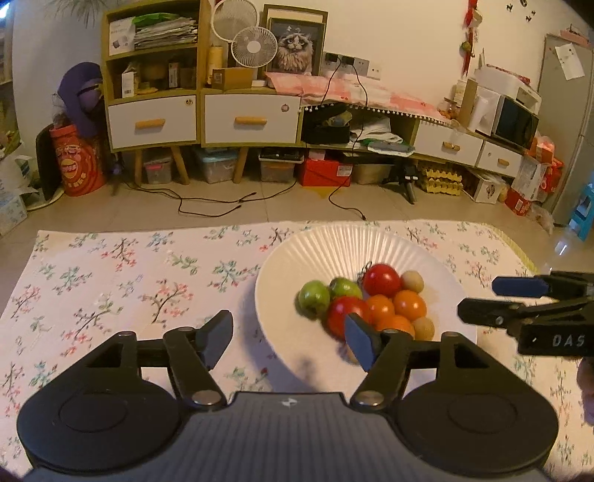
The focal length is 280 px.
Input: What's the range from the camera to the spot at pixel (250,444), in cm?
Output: Maybe 4 centimeters.
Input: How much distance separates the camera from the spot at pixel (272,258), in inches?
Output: Roughly 10 inches.
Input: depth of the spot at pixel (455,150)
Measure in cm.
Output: About 114 centimeters.
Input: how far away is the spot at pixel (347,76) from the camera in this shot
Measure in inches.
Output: Around 42 inches.
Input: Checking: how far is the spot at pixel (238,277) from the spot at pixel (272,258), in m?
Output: Around 0.05 meters.
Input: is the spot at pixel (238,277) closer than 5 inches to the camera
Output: No
